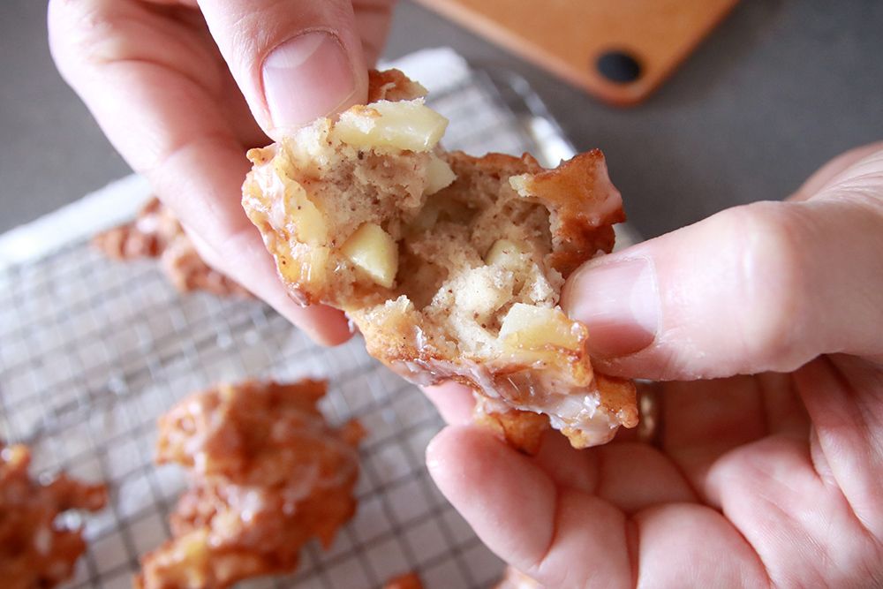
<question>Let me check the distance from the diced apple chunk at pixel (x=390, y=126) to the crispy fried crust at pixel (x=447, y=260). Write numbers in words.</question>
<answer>two centimetres</answer>
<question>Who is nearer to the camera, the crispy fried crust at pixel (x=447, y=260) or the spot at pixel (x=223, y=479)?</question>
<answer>the crispy fried crust at pixel (x=447, y=260)</answer>
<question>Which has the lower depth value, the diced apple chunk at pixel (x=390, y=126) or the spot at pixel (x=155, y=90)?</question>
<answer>the diced apple chunk at pixel (x=390, y=126)</answer>
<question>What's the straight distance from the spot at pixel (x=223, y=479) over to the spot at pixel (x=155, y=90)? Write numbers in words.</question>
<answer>eight centimetres</answer>
